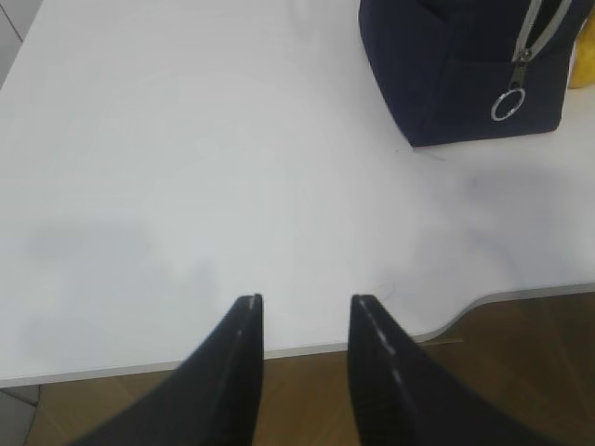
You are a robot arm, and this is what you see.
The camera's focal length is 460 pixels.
I'd like the distance from the camera to the surface at (417,150).
Answer:
34.9 cm
How far into the scene is the surface at (321,272), counting from the camera?
Answer:
30.1 cm
Can you tell me which is farther away, the surface at (533,151) or the surface at (338,49)?
Answer:
the surface at (338,49)
How far into the scene is the surface at (497,226), counting from the camera?
Answer:
31.2 cm
